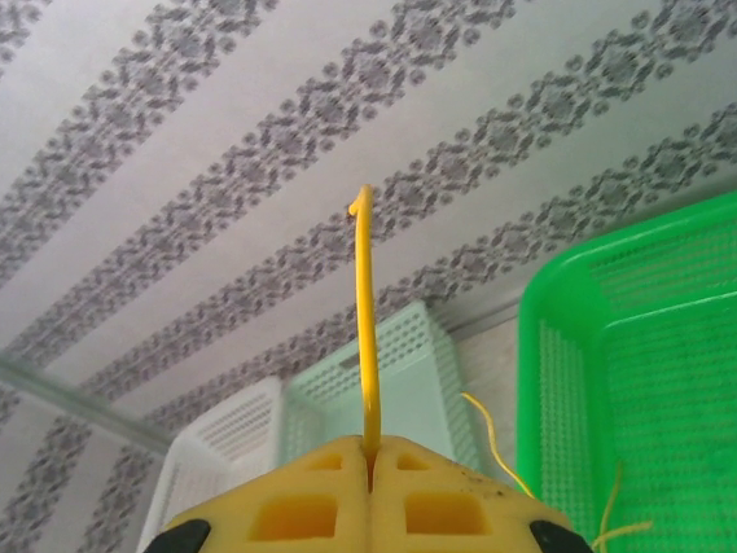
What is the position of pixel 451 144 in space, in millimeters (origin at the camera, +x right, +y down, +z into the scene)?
(86, -137, 527)

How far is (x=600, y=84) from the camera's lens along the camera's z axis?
1.543 feet

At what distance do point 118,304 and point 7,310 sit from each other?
0.187 metres

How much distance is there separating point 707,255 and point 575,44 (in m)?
0.224

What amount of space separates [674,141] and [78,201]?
0.672 meters

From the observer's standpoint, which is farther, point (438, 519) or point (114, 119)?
point (114, 119)

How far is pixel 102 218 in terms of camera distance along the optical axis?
2.076ft

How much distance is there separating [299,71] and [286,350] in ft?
1.466

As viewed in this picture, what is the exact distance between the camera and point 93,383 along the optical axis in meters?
0.910

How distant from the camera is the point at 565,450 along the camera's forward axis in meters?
0.441

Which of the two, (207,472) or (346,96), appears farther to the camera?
(207,472)

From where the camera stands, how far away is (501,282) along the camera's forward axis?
0.661 m

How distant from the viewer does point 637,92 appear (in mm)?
473

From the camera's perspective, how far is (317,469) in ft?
0.257

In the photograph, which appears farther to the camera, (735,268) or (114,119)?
(114,119)

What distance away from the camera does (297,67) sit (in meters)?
0.481

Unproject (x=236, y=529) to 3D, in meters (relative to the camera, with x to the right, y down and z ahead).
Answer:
(-0.016, 0.031, 0.063)

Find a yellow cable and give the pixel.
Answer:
(368, 333)
